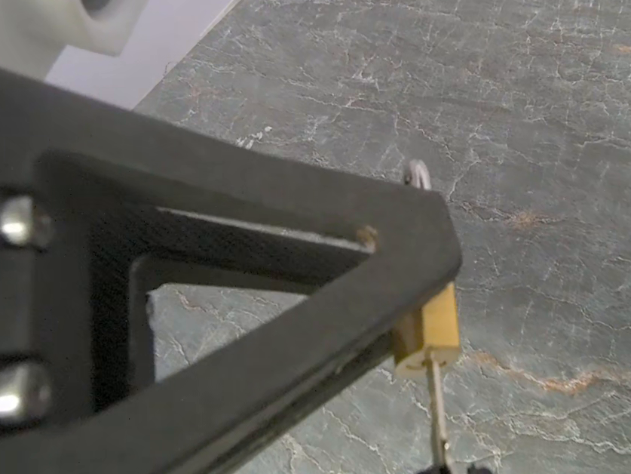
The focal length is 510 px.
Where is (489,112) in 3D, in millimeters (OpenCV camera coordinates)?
(146, -98, 399)

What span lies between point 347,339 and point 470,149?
1.124 feet

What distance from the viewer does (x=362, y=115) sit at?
45.5cm

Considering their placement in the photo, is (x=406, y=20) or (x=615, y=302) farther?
(x=406, y=20)

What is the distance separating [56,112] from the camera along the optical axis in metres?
0.087

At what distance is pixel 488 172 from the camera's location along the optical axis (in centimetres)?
37.6

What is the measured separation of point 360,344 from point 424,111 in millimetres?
374

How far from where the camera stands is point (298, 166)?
0.305 feet

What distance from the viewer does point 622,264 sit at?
0.302 m

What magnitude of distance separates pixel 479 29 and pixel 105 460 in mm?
459

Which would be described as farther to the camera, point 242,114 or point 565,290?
point 242,114

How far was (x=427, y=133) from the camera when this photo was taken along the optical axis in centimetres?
41.7

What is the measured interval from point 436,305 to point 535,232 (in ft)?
0.931

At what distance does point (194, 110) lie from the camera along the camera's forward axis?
1.807ft

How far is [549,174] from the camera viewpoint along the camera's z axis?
1.155 feet

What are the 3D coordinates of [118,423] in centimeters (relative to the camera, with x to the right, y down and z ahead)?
(-2.3, 2.2, 7.3)

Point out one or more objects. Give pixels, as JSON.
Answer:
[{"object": "silver key", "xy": [437, 401]}]

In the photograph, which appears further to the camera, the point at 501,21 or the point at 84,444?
the point at 501,21
